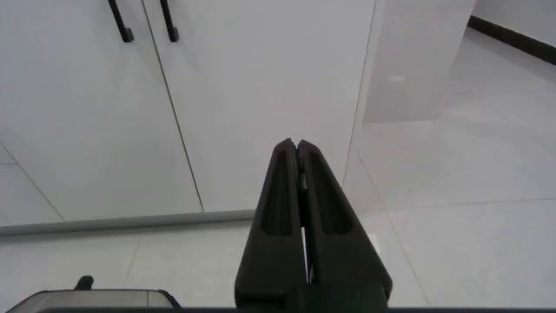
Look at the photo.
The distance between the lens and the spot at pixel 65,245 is 83.6 centimetres.
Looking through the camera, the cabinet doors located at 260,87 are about 56.8 centimetres away.
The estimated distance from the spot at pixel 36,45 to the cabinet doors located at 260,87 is 39.7 centimetres.
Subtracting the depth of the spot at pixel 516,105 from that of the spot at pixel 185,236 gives -41.7 centimetres.
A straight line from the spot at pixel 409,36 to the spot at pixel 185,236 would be 109.2 centimetres long.
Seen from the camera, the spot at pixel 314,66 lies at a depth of 54.7 centimetres.
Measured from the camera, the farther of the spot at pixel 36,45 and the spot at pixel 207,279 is the spot at pixel 207,279.
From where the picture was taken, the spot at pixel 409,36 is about 110.5 centimetres away.
